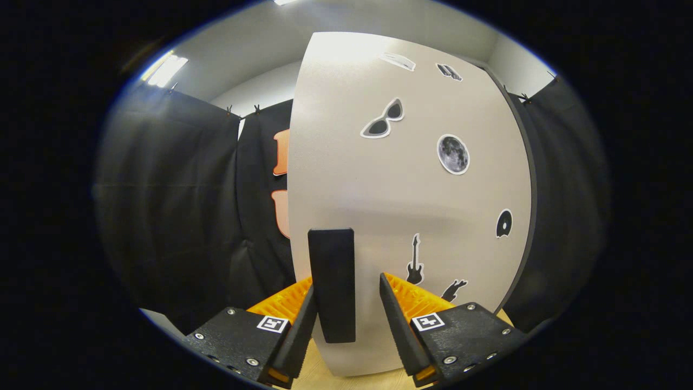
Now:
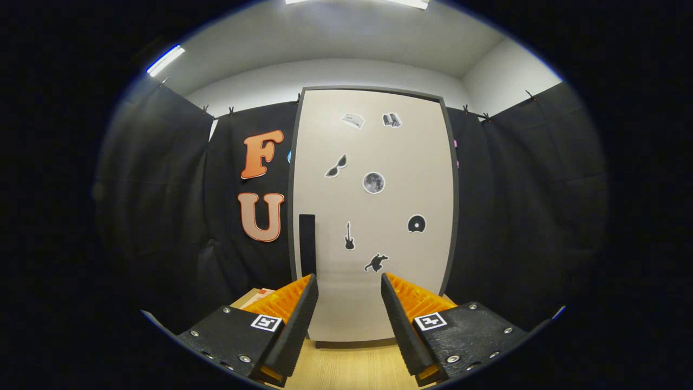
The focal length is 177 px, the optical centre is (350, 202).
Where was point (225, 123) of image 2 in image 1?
[253, 121]
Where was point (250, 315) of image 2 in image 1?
on the gripper
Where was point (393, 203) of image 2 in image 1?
[482, 188]
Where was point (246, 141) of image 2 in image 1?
[275, 136]
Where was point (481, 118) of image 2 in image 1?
[521, 99]
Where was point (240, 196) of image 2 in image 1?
[274, 194]
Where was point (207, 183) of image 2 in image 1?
[239, 183]
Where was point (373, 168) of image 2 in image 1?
[444, 130]
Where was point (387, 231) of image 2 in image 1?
[474, 236]
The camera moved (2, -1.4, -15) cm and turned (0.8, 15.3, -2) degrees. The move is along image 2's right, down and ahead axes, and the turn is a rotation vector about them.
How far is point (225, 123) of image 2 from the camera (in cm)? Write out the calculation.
In image 1: (253, 121)
Lens distortion: too large to triangulate
Depth ≈ 94.3 cm
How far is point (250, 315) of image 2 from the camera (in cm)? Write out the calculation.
In image 1: it moves with the camera, so can't triangulate
Depth ≈ 6.3 cm
